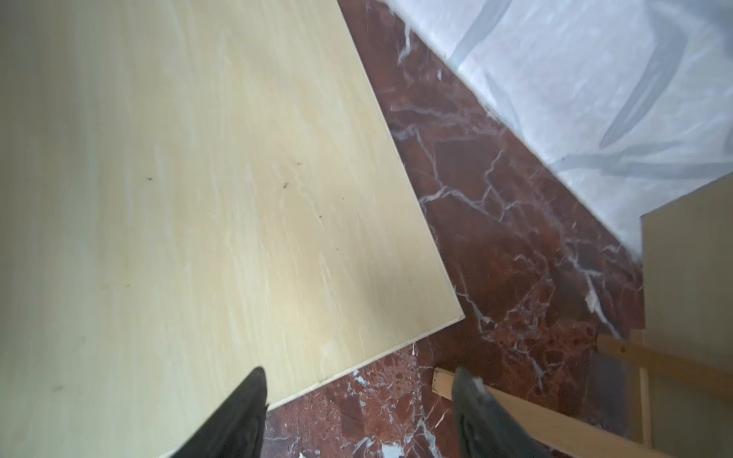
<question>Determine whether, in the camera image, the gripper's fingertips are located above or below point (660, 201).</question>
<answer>below</answer>
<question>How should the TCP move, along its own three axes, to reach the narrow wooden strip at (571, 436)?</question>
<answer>right by 13.7 centimetres / down by 9.7 centimetres / forward by 3.2 centimetres</answer>
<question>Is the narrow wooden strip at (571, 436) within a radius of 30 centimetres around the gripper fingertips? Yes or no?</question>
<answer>yes</answer>
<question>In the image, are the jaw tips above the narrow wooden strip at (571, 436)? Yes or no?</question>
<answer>yes</answer>
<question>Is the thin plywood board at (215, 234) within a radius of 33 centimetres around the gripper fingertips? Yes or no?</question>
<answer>yes</answer>
